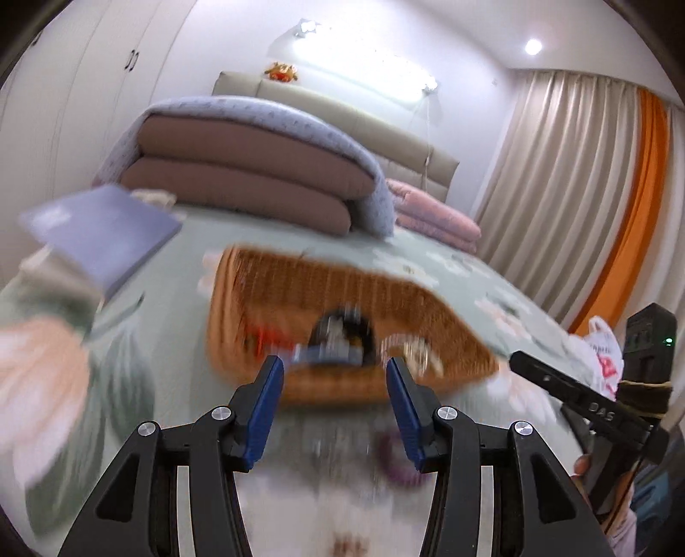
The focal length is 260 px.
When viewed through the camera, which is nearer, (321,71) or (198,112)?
(198,112)

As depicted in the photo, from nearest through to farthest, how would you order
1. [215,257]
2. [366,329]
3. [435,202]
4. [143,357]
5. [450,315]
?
[143,357] → [366,329] → [450,315] → [215,257] → [435,202]

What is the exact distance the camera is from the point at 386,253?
742 millimetres

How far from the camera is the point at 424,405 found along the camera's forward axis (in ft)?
0.26

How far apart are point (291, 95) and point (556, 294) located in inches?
86.53

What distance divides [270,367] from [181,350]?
14.7cm

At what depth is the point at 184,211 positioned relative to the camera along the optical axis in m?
0.50

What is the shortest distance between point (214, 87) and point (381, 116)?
122.0cm

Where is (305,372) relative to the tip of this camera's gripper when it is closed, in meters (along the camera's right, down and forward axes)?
(-0.024, 0.026, 0.065)

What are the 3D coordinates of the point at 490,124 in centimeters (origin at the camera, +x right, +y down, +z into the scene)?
(143.5, -157.2, 179.5)

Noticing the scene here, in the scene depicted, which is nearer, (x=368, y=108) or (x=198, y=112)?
(x=198, y=112)

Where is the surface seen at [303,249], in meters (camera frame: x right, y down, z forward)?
(-0.068, -0.089, 0.530)

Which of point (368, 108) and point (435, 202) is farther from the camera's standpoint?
point (368, 108)

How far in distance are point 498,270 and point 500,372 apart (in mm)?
1863

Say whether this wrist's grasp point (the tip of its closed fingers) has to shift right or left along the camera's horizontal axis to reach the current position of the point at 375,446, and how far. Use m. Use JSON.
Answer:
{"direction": "right", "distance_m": 0.032}

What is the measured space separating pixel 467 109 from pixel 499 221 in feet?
3.46

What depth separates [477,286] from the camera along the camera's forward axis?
0.82 metres

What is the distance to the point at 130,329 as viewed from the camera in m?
0.19

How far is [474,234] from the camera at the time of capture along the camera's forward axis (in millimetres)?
1444

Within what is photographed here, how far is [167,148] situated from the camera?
0.45 meters

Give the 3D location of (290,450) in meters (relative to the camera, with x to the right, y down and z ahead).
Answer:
(-0.034, 0.115, 0.167)

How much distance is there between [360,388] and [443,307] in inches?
8.95

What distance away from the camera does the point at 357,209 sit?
2.589 feet

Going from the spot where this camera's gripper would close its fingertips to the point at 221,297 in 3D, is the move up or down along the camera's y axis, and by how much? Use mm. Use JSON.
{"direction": "up", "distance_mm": 32}

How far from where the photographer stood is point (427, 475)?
0.17m

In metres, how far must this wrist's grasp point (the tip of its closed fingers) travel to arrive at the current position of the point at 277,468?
0.10

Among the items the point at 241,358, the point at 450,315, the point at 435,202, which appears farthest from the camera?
the point at 435,202
